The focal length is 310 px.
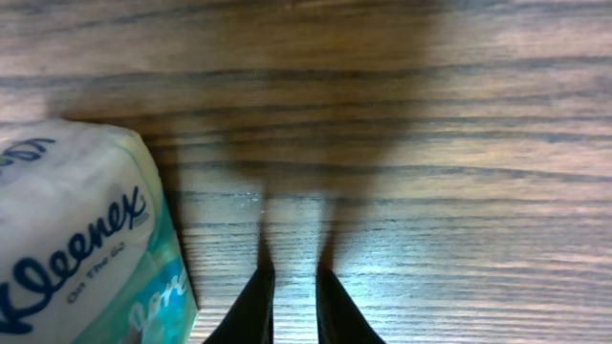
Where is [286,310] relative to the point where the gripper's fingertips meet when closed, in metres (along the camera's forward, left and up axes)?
(0.011, 0.006, -0.013)

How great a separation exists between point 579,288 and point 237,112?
4.42 inches

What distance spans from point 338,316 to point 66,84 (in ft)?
0.250

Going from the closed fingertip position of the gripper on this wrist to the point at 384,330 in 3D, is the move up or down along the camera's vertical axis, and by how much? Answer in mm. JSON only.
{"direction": "down", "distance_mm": 22}

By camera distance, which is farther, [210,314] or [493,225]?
[210,314]

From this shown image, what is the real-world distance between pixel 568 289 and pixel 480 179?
55mm

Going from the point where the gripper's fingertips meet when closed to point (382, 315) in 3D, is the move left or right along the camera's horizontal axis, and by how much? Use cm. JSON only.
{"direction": "right", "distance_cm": 2.7}

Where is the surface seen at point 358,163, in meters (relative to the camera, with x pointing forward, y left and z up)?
(0.073, -0.013, 0.002)

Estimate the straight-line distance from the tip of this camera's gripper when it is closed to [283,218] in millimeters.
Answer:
25

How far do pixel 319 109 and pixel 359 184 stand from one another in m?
0.022

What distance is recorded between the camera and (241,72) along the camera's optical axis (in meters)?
0.063

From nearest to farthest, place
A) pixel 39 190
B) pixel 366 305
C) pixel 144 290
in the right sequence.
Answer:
pixel 39 190 < pixel 144 290 < pixel 366 305

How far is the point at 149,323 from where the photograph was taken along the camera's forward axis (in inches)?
3.03

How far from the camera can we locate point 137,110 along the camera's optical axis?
2.69 inches

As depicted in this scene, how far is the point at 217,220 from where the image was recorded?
0.085 meters

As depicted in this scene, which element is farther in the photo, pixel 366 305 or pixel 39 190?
pixel 366 305

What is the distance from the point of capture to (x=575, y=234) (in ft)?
0.269

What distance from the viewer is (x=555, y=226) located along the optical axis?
0.265ft

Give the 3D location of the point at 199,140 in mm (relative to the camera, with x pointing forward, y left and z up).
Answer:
(72, 24, 7)

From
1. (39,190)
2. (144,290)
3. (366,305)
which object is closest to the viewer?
(39,190)

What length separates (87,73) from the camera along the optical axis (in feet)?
0.211

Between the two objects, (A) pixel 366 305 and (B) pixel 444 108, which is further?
(A) pixel 366 305

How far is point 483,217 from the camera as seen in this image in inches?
3.16

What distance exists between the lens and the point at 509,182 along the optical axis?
7.4cm

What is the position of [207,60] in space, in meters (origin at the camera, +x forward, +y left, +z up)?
(0.062, 0.019, 0.022)

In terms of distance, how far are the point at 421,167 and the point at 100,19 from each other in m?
0.074

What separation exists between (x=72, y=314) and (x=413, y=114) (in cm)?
7.4
